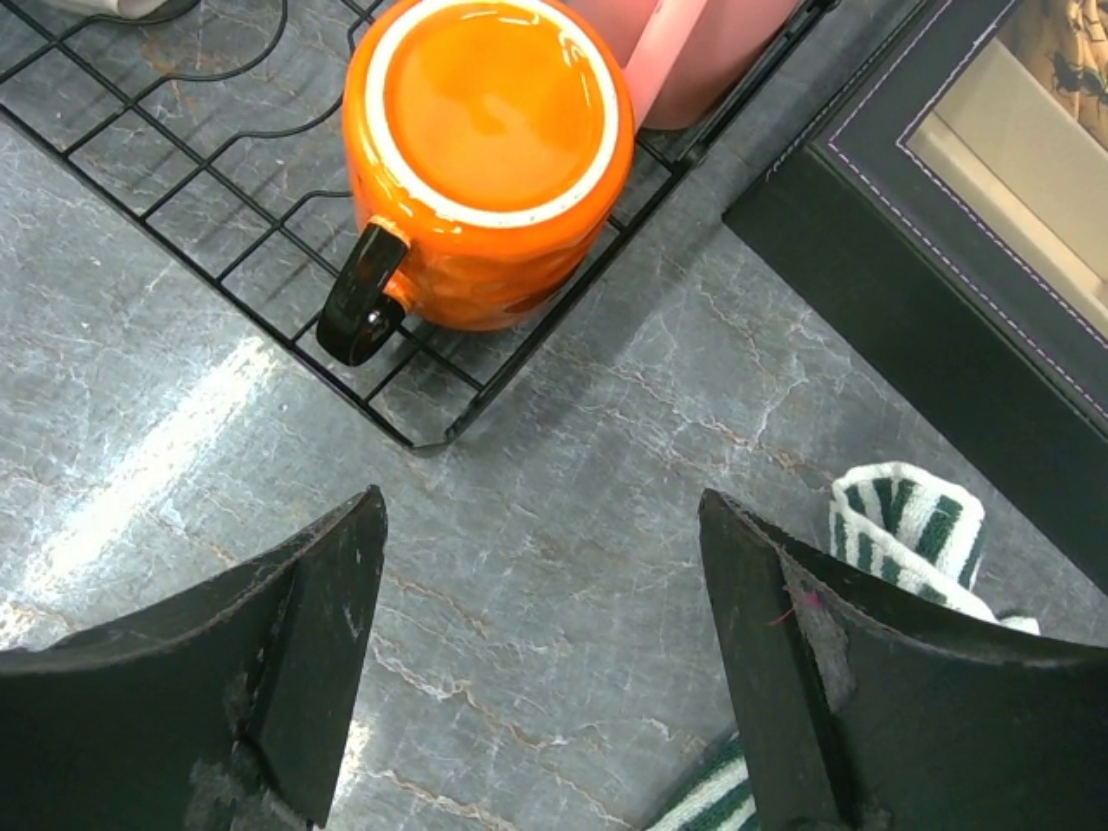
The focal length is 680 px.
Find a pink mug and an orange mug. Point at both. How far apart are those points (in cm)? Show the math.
Pink mug: at (682, 51), depth: about 22.2 cm
Orange mug: at (490, 120), depth: about 18.8 cm
Offset in the image plane: about 7.2 cm
Depth offset = 22.2 - 18.8 = 3.4 cm
Total distance = sqrt(offset in the image plane^2 + depth offset^2) = sqrt(7.2^2 + 3.4^2) = 8.0 cm
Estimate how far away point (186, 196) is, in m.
0.277
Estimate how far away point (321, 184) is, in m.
0.286
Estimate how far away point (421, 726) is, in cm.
27.0
